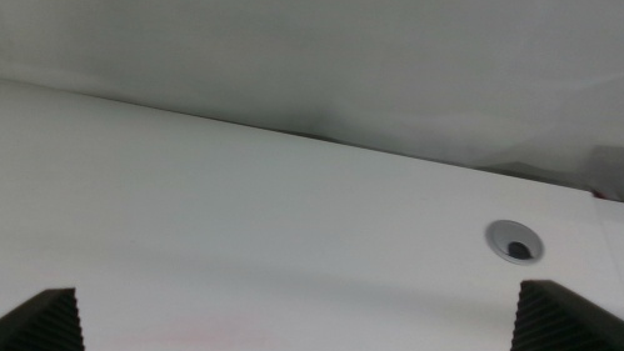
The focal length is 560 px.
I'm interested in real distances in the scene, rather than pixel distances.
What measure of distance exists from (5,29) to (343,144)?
382 millimetres

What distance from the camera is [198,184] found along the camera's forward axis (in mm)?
546

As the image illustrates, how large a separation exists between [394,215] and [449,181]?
88 millimetres

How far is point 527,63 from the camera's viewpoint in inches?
23.12

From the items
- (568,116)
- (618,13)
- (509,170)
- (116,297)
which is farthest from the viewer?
(509,170)

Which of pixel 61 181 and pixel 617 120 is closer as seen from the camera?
pixel 61 181

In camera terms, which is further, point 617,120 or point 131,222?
point 617,120

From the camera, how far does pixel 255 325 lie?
447 millimetres

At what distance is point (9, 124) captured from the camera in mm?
553

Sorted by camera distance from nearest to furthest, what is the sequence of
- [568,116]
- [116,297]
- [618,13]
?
1. [116,297]
2. [618,13]
3. [568,116]

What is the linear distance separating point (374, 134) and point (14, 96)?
39.3 cm

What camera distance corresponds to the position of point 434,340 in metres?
0.47

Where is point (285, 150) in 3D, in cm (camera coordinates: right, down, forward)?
(-2.8, -2.7, 60.4)

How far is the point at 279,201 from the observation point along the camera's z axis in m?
0.55

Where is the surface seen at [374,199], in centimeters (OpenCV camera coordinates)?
(6.3, 2.4, 57.5)

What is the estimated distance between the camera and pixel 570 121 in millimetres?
639

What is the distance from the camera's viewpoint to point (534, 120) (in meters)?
0.64

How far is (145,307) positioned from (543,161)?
1.577 ft

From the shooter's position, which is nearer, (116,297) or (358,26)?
(116,297)

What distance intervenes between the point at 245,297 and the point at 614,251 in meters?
0.38

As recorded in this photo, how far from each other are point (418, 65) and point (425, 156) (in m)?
0.12

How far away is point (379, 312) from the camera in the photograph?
0.48 meters

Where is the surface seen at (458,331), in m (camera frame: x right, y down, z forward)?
(0.121, 0.129, 0.479)
